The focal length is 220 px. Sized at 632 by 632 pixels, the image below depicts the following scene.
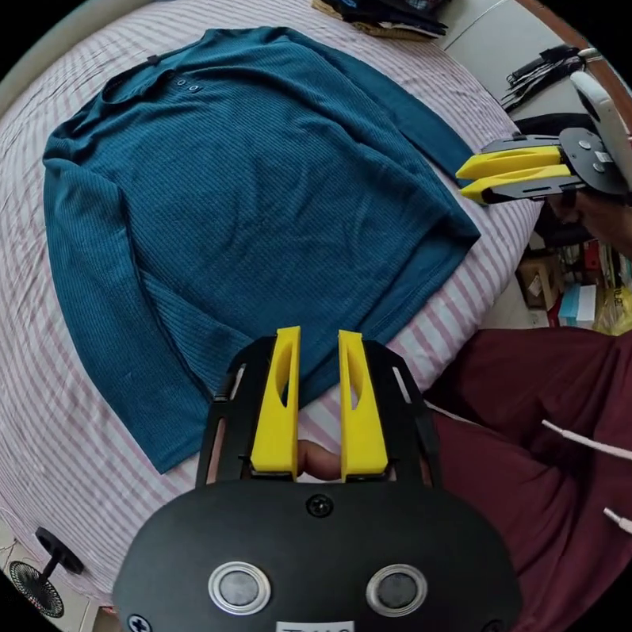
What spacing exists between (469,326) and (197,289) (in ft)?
1.554

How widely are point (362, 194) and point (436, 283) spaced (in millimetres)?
190

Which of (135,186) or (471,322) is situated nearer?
(135,186)

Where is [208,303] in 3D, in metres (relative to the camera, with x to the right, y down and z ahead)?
(-0.145, -0.019, 0.284)

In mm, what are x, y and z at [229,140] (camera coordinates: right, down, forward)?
(-134, -282, 280)

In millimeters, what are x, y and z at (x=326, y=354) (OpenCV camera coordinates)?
(15, 55, 314)

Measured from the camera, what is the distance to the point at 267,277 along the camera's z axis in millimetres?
301

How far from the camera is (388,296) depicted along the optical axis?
1.102ft

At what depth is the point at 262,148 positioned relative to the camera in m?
0.294

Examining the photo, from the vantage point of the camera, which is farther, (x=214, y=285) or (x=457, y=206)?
(x=457, y=206)

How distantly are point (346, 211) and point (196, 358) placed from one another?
30.8 centimetres

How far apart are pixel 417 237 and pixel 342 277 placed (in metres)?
0.156

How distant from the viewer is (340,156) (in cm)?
32.4

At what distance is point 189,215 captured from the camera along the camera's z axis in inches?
10.62

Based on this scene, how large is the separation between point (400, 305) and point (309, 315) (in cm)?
14.5

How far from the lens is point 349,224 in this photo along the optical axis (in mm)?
326

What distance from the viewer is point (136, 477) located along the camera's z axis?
24.5 cm

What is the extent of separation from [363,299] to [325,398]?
158 millimetres

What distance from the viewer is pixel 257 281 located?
29.7 cm

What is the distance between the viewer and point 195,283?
277mm

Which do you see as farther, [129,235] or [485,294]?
[485,294]
